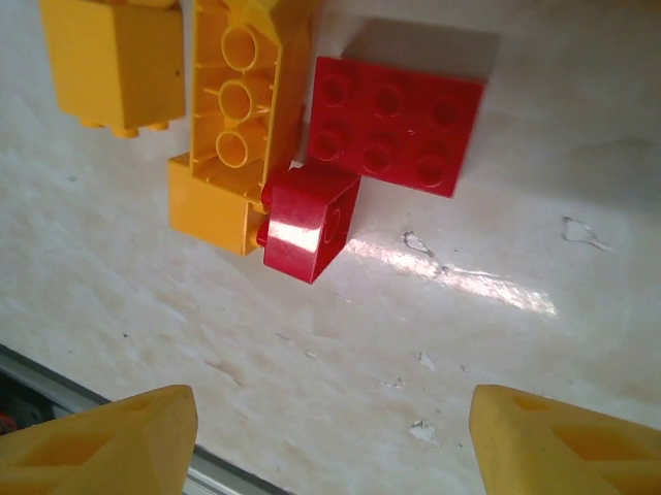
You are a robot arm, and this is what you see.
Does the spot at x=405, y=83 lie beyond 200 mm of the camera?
no
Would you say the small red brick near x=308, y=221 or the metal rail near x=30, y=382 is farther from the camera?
The metal rail is deeper.
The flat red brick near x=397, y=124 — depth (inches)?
I'd say 4.5 in.
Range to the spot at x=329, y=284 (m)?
Estimated at 0.174 m.
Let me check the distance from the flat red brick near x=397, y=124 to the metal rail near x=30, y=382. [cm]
Around 38.6 cm.
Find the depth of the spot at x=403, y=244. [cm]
15.3 cm, roughly.
